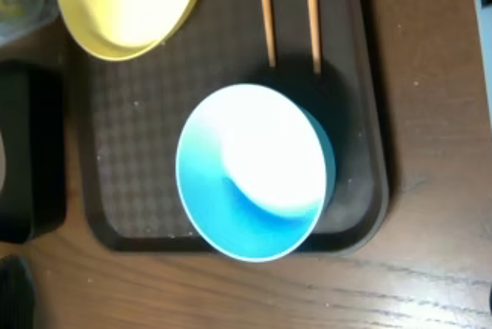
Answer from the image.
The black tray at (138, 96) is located 373 millimeters from the end effector's fingertips.
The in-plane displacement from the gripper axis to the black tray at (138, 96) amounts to 107 millimeters to the left and 99 millimeters down.
